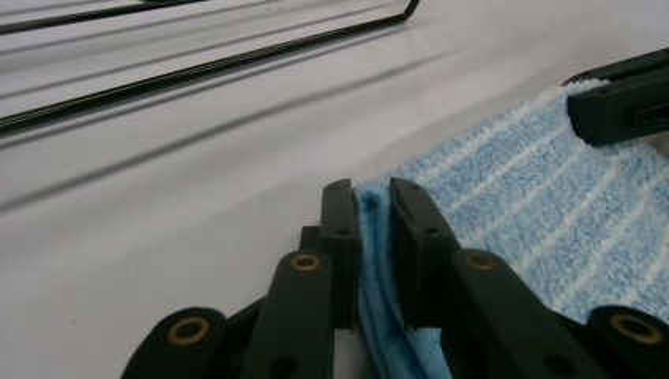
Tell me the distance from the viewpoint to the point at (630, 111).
0.122 m
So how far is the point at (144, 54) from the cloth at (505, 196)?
0.138 m
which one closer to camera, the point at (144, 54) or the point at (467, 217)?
The point at (467, 217)
